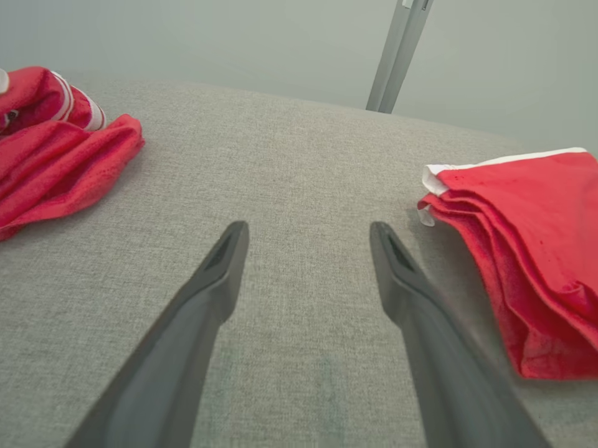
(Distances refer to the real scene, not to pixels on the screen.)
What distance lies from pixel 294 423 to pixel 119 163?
183 mm

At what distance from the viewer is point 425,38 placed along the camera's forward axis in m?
0.612

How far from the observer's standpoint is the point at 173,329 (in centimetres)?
6.7

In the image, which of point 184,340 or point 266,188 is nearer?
point 184,340

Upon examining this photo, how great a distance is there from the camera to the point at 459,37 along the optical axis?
1.984 feet

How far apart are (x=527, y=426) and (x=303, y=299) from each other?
0.407 feet

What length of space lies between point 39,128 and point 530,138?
0.959 meters

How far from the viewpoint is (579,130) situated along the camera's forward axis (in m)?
0.735

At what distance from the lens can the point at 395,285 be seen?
3.20 inches

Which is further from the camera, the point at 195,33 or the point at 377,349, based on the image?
the point at 195,33

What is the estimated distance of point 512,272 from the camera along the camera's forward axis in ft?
0.511

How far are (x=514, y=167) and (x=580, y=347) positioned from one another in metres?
0.118

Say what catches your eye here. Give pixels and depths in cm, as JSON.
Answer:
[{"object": "garment", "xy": [555, 249], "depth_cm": 15.3}]

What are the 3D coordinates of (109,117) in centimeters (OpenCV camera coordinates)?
(-17.5, -9.9, 27.4)

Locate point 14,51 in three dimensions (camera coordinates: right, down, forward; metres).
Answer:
(-0.608, -0.369, 0.602)

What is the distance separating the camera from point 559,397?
0.154 m

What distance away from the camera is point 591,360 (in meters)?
0.142

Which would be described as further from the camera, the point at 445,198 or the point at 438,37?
the point at 438,37
